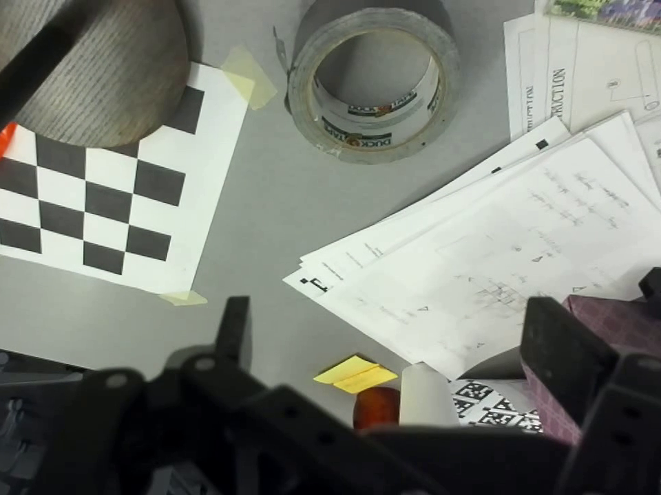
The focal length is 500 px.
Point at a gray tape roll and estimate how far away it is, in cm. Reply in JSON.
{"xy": [369, 135], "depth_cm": 33.3}
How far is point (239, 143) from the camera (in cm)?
38.7
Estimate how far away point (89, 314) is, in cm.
58.1
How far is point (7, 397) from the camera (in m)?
2.454
